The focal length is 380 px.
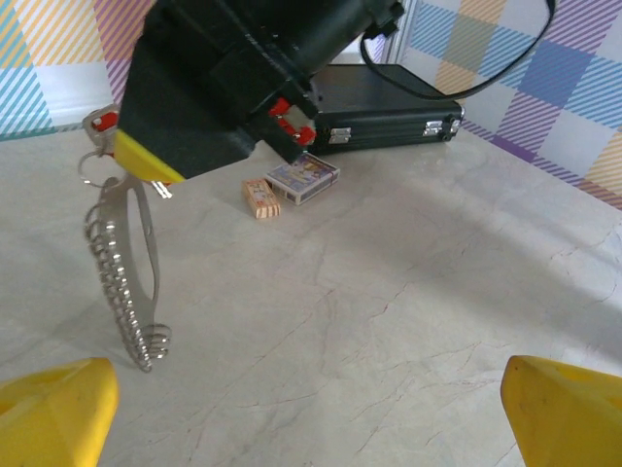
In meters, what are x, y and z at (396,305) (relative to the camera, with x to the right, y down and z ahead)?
(0.087, 0.068, 0.368)

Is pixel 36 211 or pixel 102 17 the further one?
pixel 102 17

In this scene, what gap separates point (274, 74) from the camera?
0.123 m

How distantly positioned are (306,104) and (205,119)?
0.045 metres

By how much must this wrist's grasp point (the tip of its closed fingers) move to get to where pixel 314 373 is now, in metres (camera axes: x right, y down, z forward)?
(0.006, 0.075, 0.211)

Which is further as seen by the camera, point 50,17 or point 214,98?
point 50,17

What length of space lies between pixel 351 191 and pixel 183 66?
376 mm

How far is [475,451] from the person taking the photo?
10.71 inches

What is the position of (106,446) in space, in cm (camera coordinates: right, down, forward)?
(-13.0, 13.8, 24.6)

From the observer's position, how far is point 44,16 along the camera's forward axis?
47.4cm

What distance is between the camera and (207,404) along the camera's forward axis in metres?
0.275

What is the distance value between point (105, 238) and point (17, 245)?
234mm

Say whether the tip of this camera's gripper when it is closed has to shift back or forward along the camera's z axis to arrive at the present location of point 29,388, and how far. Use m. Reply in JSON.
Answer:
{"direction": "back", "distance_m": 0.017}

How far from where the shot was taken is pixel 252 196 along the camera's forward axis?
1.466ft

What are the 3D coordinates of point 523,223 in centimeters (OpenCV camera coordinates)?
(28.9, -1.5, 50.3)

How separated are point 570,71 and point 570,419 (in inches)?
29.30

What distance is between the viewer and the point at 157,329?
0.315m

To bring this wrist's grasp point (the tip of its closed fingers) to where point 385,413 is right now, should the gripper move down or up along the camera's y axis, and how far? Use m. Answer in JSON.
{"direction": "down", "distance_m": 0.100}

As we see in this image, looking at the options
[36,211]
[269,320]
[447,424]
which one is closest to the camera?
[447,424]

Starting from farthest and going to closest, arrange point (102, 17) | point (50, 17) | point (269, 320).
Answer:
point (102, 17) > point (50, 17) > point (269, 320)

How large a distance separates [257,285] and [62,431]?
290 mm

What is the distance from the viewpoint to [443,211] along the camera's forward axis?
499mm

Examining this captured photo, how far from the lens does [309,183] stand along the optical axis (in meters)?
0.476

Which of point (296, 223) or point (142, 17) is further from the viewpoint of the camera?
point (142, 17)

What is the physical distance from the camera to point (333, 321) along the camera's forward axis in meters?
0.345

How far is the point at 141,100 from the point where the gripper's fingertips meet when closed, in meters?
0.123

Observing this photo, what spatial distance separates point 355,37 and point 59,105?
21.63 inches
